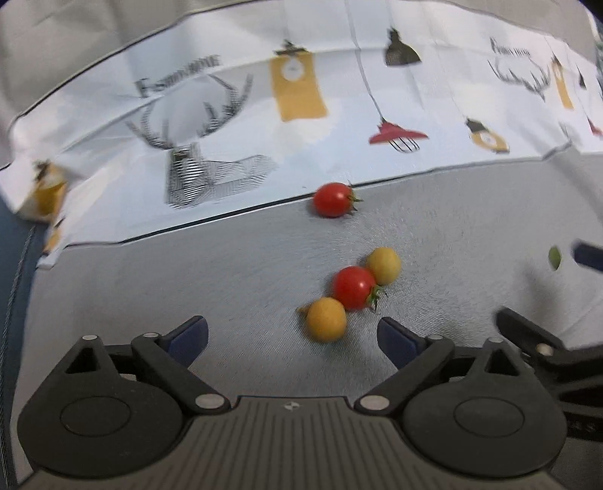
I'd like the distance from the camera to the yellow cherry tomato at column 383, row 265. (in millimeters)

approx. 191 millimeters

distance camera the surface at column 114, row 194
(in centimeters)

approx. 29 centimeters

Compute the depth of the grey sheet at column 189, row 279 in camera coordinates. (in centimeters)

approx. 22 centimeters

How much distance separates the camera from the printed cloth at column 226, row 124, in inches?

approx. 13 inches

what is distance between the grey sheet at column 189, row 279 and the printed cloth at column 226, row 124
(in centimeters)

approx. 21 centimeters

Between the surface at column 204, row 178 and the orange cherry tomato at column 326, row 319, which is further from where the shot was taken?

the surface at column 204, row 178

